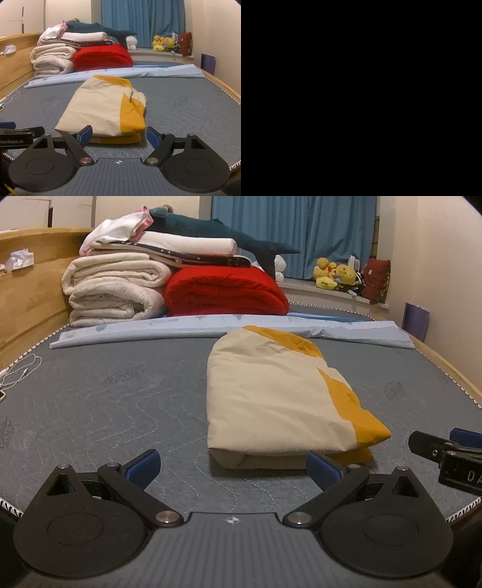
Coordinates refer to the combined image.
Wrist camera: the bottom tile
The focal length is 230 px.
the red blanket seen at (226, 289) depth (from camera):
90.1cm
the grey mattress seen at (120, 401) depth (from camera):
46.2cm
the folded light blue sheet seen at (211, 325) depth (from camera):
85.3cm
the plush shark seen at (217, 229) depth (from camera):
91.7cm
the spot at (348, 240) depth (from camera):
164.0cm
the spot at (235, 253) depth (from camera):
93.0cm
